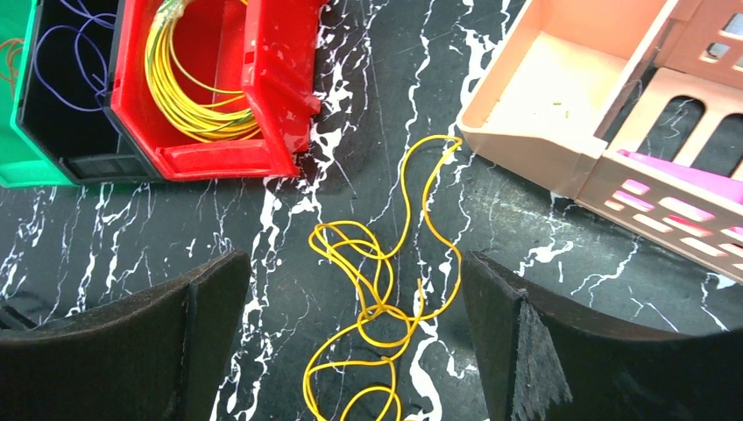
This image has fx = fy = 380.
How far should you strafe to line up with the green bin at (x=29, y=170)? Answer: left: 31.7 cm
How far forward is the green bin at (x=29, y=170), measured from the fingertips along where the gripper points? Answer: 18.4 cm
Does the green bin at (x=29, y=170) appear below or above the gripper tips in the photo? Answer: above
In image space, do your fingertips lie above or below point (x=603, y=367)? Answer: above
